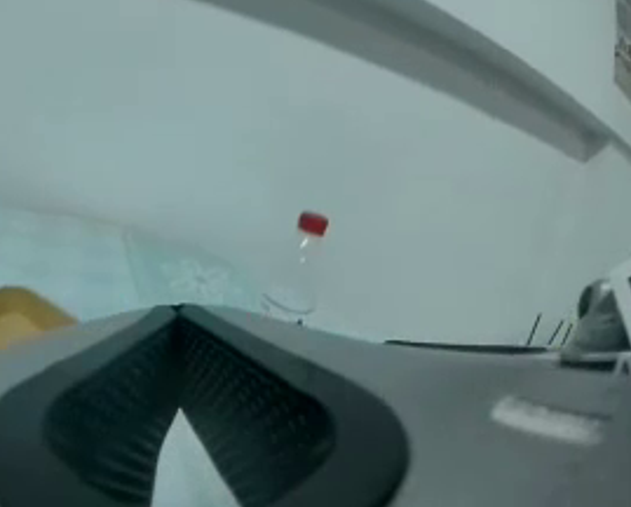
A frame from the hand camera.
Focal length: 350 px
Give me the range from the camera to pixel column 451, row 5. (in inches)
34.9 inches
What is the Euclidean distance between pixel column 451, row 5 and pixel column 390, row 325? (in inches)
41.7 inches
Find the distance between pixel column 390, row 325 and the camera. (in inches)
56.1 inches
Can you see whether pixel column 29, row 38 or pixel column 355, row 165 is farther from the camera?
Pixel column 355, row 165
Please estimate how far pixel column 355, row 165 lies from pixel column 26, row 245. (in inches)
35.3 inches
